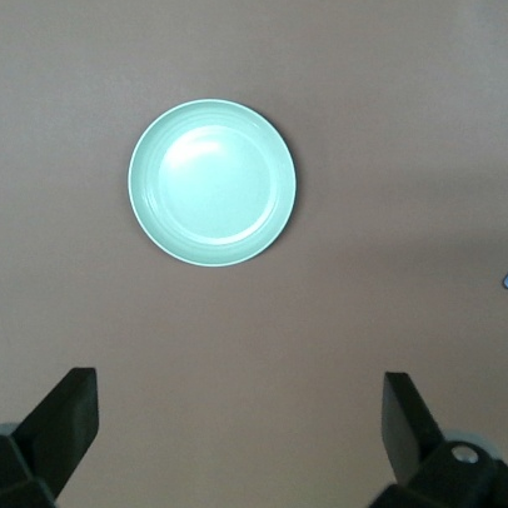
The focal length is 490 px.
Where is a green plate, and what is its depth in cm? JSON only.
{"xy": [210, 170], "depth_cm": 59.3}
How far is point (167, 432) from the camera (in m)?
0.652
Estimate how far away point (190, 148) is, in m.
0.589
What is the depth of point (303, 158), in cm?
59.3
